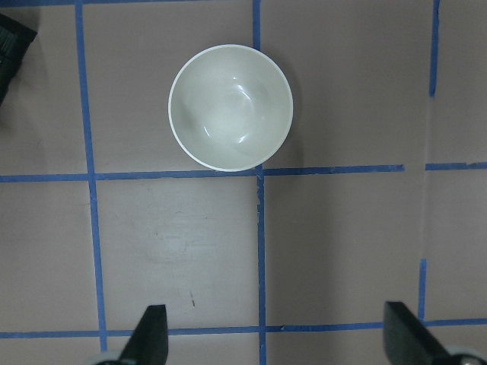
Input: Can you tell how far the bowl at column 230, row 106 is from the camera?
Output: The depth is 49.1 cm.
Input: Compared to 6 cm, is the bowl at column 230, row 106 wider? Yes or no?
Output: yes
